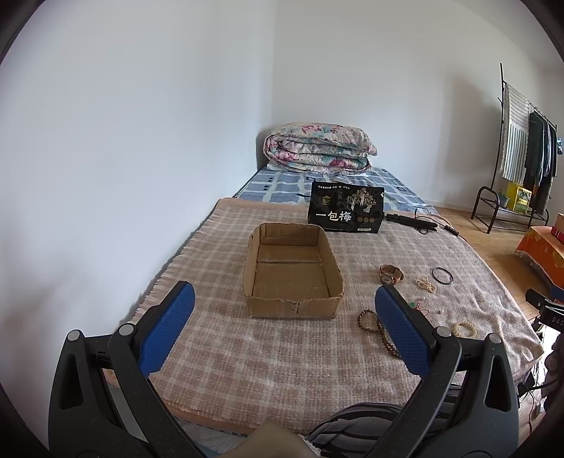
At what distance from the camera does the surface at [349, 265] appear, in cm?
It's roughly 51 cm from the lens.

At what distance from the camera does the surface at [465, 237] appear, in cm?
It's roughly 129 cm from the lens.

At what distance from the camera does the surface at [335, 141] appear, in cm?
It's roughly 127 cm from the lens.

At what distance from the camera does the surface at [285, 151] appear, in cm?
It's roughly 134 cm from the lens.

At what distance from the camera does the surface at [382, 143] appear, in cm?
It's roughly 168 cm from the lens.

